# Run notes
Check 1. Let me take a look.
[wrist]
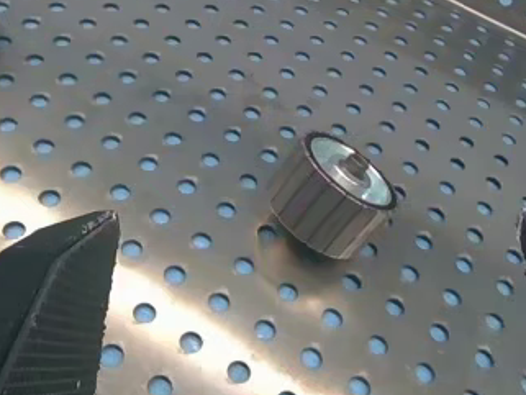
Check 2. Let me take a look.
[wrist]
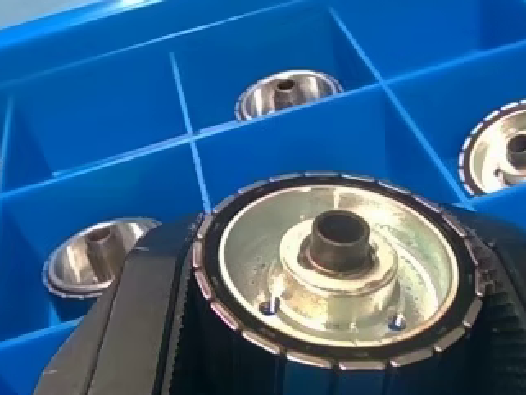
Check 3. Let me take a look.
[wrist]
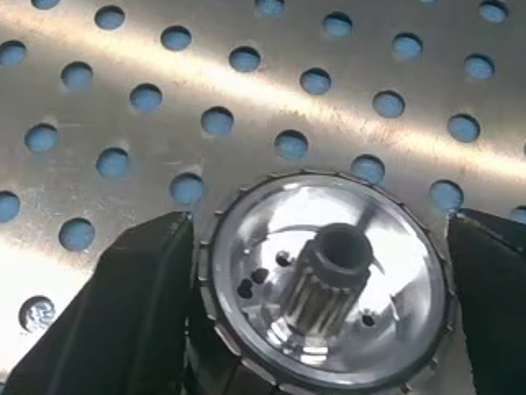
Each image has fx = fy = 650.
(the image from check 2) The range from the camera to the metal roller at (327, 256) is 7.6 cm.
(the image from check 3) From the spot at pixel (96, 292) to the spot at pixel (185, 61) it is 7.2 cm.
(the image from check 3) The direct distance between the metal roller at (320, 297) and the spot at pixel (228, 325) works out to 1.4 cm.
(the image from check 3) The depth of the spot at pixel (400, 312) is 9.8 cm.
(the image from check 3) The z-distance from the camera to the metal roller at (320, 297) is 9.1 cm.
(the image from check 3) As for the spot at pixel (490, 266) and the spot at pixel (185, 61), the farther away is the spot at pixel (185, 61).
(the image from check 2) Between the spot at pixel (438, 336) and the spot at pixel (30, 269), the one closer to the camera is the spot at pixel (438, 336).
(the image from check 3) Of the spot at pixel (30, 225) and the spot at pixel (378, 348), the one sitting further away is the spot at pixel (30, 225).
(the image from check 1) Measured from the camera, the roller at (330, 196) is 20.6 cm away.
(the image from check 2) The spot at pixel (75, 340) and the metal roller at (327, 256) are 2.9 cm apart.
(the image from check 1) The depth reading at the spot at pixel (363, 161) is 23.1 cm.
